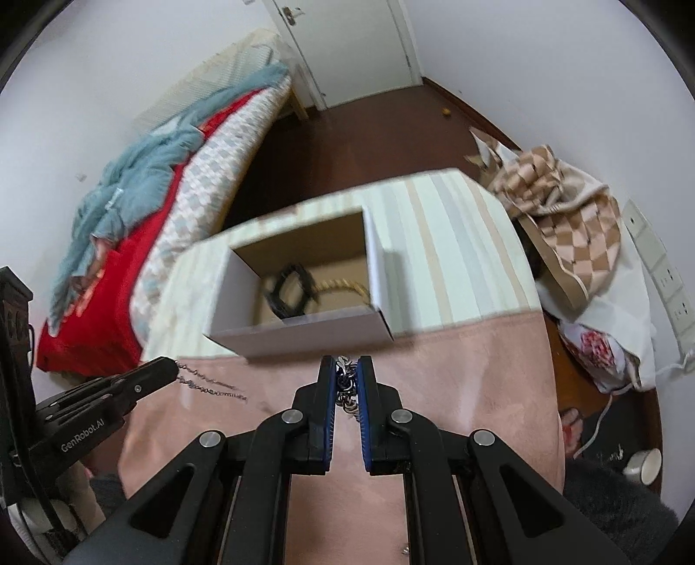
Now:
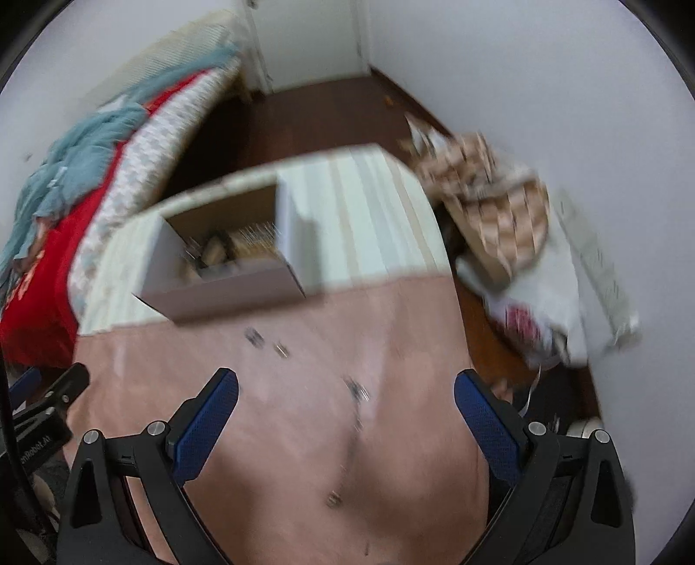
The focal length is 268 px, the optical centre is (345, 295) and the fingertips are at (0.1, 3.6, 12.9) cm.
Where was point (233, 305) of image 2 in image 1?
[314, 349]
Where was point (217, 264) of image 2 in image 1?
[295, 302]
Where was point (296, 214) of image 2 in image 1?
[380, 246]
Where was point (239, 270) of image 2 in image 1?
[324, 314]
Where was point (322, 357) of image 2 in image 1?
[411, 407]
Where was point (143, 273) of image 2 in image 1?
[212, 307]
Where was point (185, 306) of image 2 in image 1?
[260, 347]
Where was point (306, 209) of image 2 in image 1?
[387, 238]
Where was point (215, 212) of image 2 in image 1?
[289, 243]
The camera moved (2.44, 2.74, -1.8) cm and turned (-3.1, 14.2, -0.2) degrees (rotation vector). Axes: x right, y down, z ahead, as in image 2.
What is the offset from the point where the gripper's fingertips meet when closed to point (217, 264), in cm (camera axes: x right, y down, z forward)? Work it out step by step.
Same point in image 1: (295, 302)
Lens distortion: too large to triangulate
Estimated depth ≈ 29.2 cm
Right of the camera ≈ -15.3 cm
Down from the camera ≈ -3.7 cm
From the fingertips = (right, down, depth) - fingertips = (-15.3, -3.7, 29.2) - (0.1, 3.6, 12.9) = (-15.4, -7.3, 16.3) cm
Between the fingers? no
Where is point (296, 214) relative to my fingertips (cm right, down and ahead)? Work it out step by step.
Same point in image 1: (380, 246)
Lens distortion: too large to triangulate
Estimated depth ≈ 30.8 cm
Right of the camera ≈ -5.9 cm
Down from the camera ≈ -9.6 cm
From the fingertips = (right, down, depth) - fingertips = (-5.9, -9.6, 30.8) - (0.1, 3.6, 12.9) = (-6.0, -13.2, 17.9) cm
Between the fingers? no
